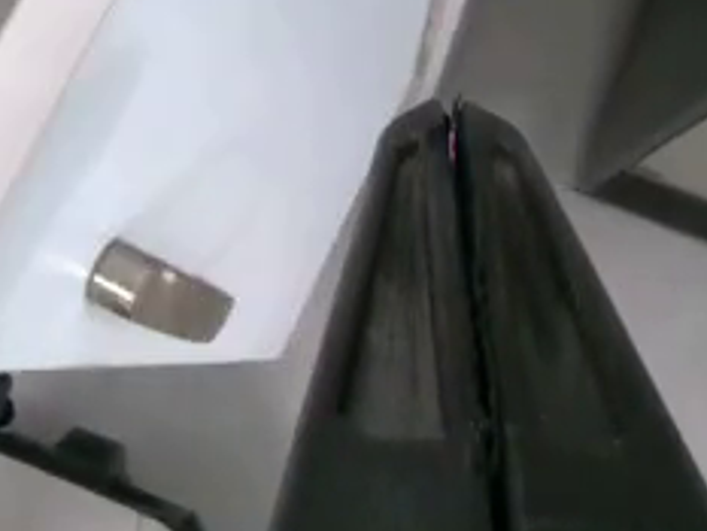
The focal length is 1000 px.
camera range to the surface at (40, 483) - 0.79 metres
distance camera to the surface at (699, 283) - 1.03 metres
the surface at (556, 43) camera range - 1.06 metres
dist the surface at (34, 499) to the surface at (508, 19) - 0.68 metres
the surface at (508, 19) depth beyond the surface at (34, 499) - 0.29 metres
